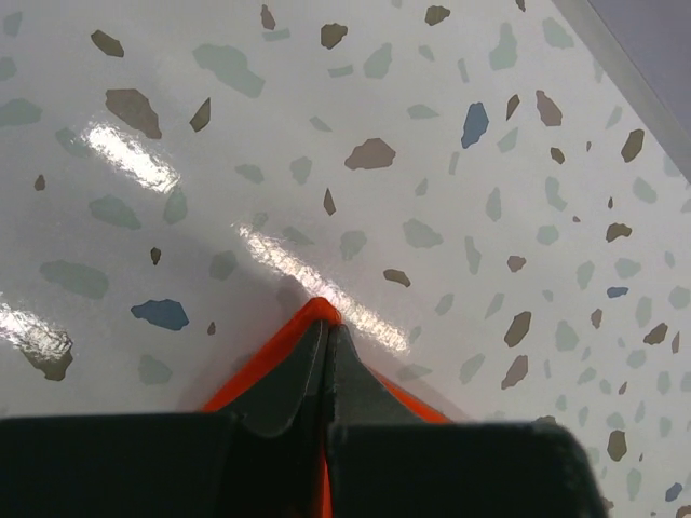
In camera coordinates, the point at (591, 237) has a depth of 223 mm.
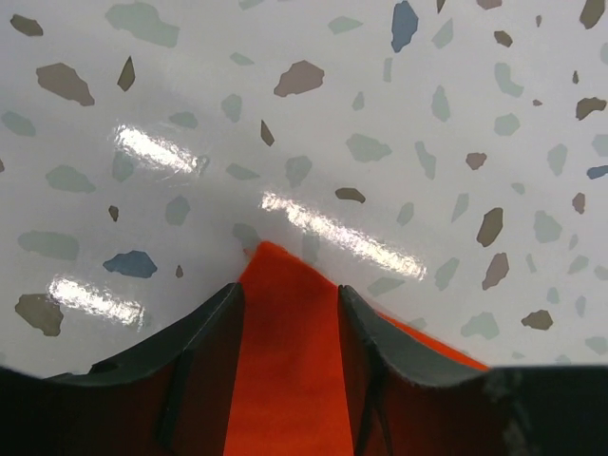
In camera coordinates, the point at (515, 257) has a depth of 188 mm.
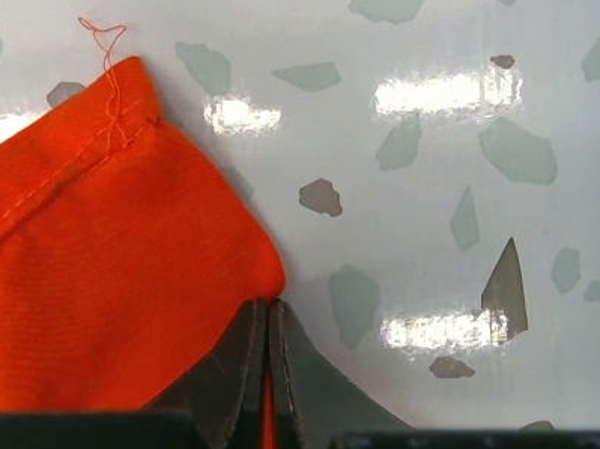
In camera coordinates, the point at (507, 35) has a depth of 137 mm.
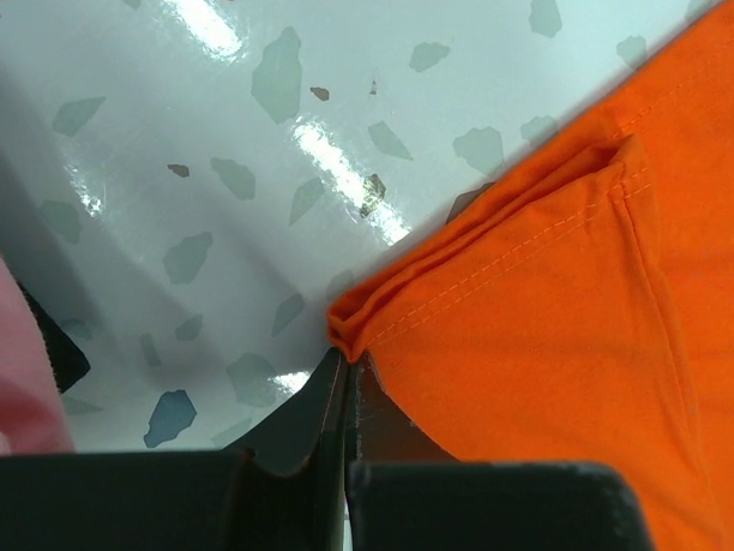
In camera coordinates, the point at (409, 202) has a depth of 141 mm.
